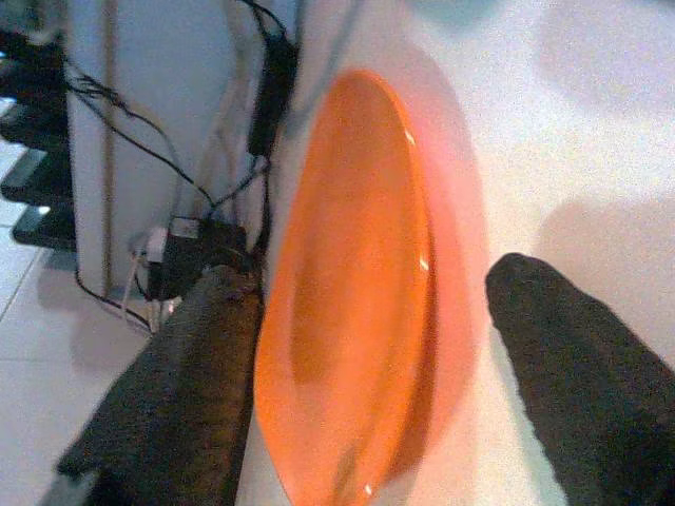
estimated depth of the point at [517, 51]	5 in
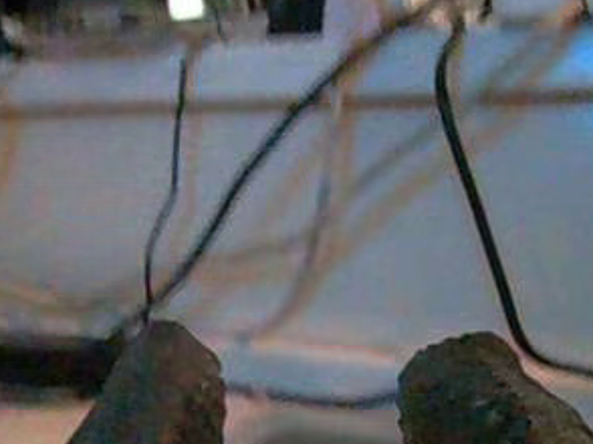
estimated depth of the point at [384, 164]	19 in
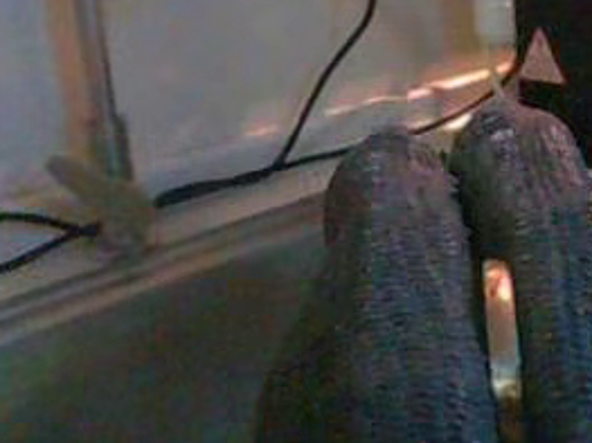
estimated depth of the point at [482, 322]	3 in
